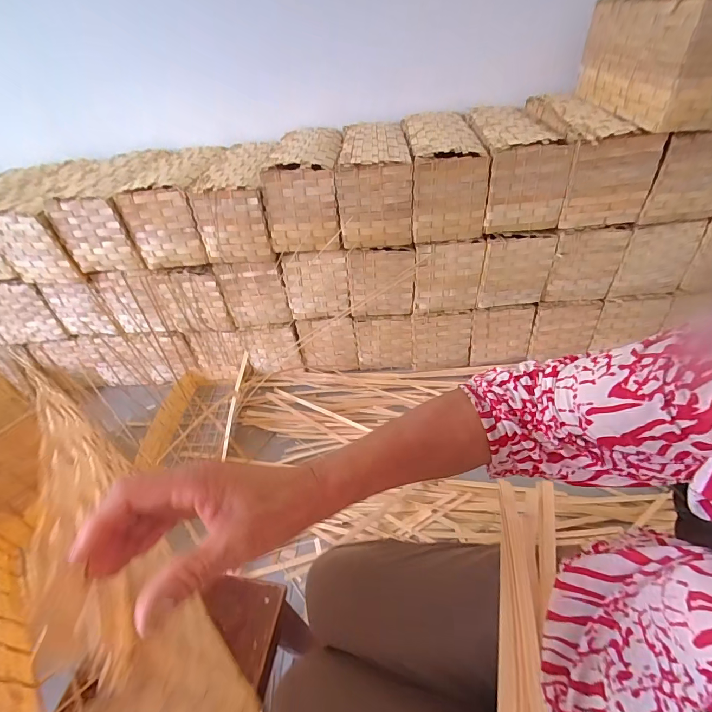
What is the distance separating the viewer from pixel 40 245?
3.408 feet

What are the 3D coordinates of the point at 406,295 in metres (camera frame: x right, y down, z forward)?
(0.147, -0.177, 1.097)

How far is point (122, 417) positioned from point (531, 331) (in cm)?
129.1

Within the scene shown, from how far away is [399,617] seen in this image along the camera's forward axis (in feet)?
1.211

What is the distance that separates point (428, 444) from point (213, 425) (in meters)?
1.027

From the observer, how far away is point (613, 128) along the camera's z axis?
789 millimetres

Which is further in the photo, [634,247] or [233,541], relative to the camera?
[634,247]

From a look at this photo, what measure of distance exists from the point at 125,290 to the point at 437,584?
1168 millimetres

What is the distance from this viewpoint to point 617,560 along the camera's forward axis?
0.318 metres

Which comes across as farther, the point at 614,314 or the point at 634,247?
the point at 614,314

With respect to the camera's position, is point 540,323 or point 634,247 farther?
point 540,323

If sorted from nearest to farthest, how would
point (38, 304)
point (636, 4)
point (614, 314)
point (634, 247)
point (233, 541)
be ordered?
point (233, 541) < point (636, 4) < point (634, 247) < point (614, 314) < point (38, 304)

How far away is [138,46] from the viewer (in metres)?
1.073

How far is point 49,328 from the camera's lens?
124.9 centimetres

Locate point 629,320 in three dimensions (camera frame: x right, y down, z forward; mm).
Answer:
(793, -103, 1087)

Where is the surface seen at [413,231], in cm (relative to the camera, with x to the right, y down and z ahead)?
(14.6, -31.9, 95.8)

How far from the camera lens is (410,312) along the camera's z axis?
1.130 metres

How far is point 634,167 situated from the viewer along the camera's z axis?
0.816 m

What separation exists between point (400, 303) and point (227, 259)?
508 mm

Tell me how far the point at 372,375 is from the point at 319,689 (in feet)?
3.037

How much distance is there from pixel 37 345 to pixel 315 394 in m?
0.976

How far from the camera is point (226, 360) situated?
4.201ft

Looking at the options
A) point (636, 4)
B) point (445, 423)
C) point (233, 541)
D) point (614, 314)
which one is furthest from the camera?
point (614, 314)
